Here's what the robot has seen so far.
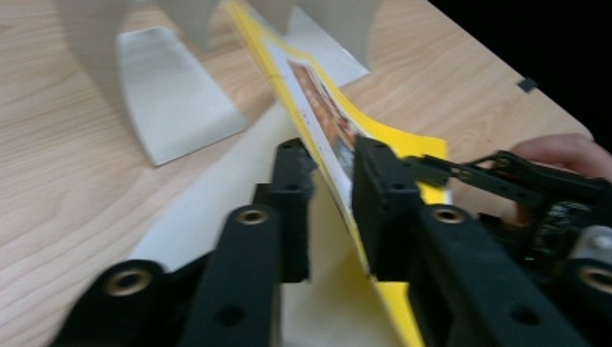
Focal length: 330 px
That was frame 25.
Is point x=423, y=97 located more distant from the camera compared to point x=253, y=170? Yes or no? Yes
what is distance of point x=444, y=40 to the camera 48.6 cm
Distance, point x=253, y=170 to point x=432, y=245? 20.0 cm
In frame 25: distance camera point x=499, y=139 39.0 cm
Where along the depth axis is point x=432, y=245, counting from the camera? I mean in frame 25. 6.9 cm
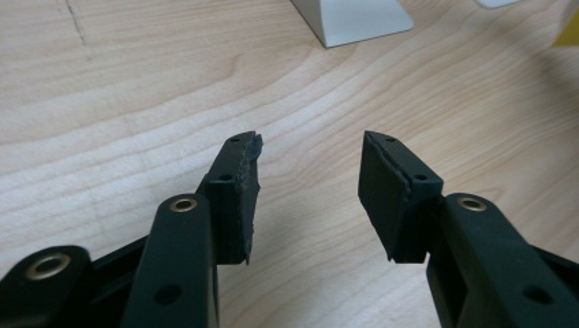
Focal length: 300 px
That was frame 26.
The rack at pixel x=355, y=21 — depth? 20.0 cm
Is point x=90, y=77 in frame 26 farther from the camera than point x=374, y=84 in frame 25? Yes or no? No
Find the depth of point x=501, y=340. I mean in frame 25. 4.6 cm
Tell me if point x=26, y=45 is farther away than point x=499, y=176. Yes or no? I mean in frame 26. No
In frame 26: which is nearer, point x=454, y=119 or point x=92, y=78 Point x=92, y=78
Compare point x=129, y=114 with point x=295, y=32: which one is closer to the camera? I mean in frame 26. Point x=129, y=114
